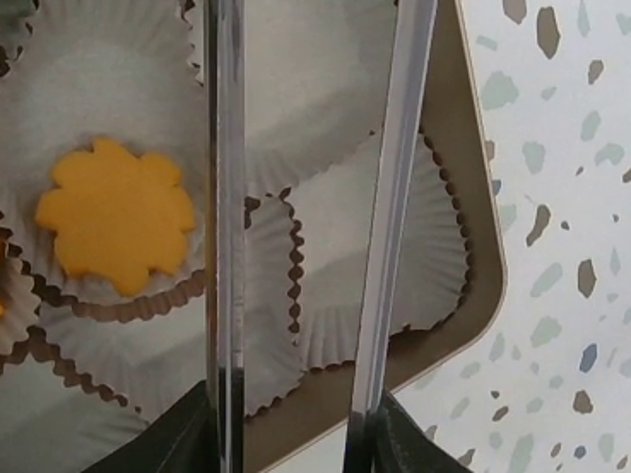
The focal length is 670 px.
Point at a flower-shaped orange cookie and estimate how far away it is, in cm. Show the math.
Location: (118, 214)
Opposite edges: (52, 191), (186, 241)
Apparent size = √((186 - 52)² + (241 - 191)²) = 143 px
Physical size ≈ 3.9 cm
Distance = focal length × physical size / apparent size = 670 × 3.9 / 143 = 18.3 cm
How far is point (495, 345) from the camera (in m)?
0.307
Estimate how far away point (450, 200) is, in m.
0.224
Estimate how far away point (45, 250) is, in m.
0.184
